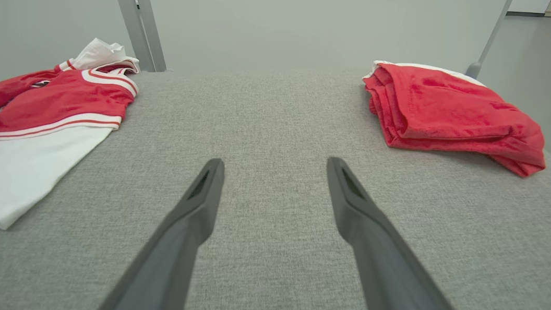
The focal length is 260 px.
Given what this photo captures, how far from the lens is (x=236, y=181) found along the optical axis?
210mm

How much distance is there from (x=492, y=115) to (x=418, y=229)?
147mm

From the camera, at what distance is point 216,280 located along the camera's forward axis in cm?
15.6

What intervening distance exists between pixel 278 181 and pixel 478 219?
15.3 centimetres

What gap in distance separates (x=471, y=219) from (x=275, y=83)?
25.9 centimetres

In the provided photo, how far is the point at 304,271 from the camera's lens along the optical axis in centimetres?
16.3

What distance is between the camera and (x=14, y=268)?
0.151 metres

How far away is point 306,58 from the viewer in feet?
2.426

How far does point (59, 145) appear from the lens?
0.224 metres

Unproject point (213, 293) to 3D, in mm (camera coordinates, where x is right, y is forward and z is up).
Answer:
(-36, 151, -81)

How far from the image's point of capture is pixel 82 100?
263mm

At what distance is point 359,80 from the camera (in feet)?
1.217

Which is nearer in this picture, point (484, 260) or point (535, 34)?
point (484, 260)

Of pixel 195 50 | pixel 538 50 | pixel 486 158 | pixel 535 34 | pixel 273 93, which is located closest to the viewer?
pixel 486 158

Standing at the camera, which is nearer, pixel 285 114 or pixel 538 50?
pixel 285 114

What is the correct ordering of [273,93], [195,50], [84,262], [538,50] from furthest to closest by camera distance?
[538,50] > [195,50] > [273,93] > [84,262]

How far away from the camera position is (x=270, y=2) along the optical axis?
632 millimetres

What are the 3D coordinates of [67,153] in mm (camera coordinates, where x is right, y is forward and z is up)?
(-186, 219, 1)

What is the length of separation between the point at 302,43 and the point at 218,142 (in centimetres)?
56.9

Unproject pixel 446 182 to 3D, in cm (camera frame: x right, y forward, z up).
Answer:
(14.5, 22.3, -2.4)

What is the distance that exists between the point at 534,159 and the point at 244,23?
0.634m

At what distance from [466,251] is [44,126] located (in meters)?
0.379

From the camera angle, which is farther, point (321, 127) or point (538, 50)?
point (538, 50)
